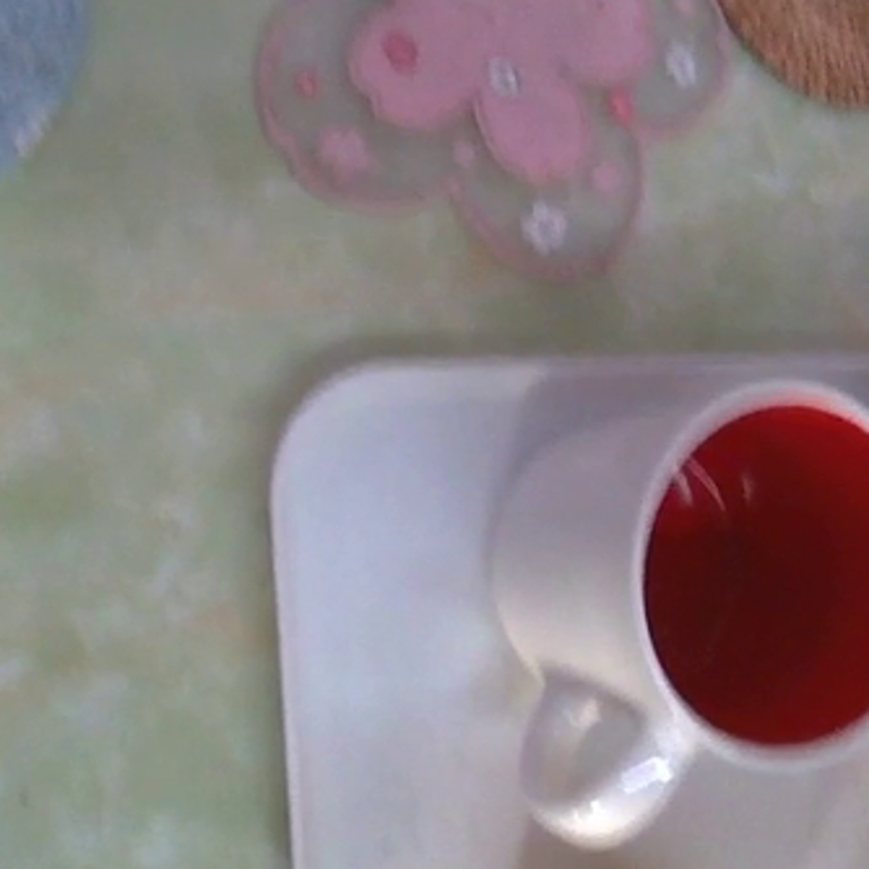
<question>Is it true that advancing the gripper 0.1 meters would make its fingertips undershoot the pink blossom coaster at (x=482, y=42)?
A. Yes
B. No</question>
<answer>A.</answer>
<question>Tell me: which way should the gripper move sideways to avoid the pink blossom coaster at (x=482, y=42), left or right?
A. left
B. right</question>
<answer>A.</answer>
